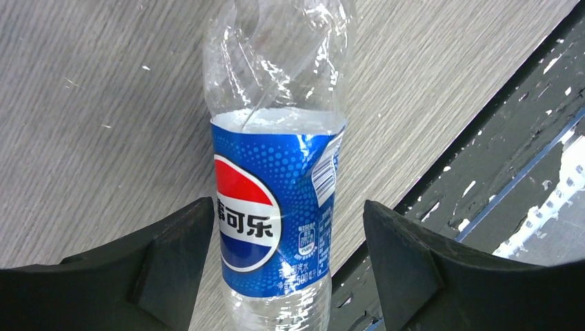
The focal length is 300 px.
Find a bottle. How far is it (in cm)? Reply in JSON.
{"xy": [276, 46], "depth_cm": 12.8}
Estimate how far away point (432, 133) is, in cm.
18.8
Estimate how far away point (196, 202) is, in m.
0.131
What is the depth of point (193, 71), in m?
0.141
